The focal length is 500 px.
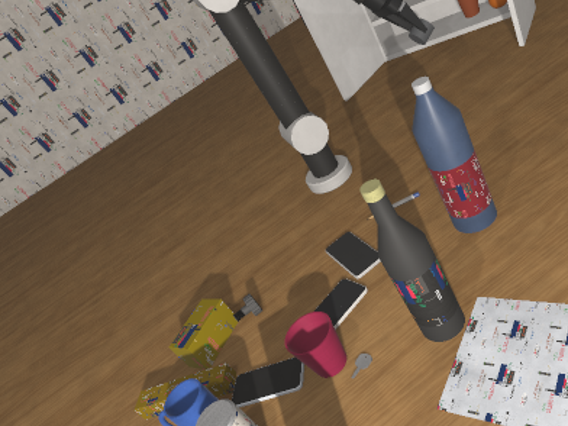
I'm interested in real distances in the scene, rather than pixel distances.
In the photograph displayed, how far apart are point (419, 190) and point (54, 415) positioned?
39.09 inches

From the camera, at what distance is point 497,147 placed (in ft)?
3.580

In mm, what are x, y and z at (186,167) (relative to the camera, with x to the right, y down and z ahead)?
(-391, -185, 2074)

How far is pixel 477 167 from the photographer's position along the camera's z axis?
864 mm

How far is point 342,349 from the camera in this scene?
2.765 feet

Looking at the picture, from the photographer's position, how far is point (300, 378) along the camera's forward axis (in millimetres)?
867

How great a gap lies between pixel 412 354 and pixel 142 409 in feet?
1.796

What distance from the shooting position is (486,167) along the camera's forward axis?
1057mm

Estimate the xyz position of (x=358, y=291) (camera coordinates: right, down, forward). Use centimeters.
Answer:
(14.8, 15.4, 95.7)

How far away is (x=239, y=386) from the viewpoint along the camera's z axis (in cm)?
93.4

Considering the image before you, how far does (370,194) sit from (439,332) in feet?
0.902

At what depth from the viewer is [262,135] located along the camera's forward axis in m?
1.910

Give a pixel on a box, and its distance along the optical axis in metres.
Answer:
(212,378), 0.947 metres

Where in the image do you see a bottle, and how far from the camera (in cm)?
[413, 268], 69.2 cm

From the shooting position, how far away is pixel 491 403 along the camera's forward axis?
0.655 m
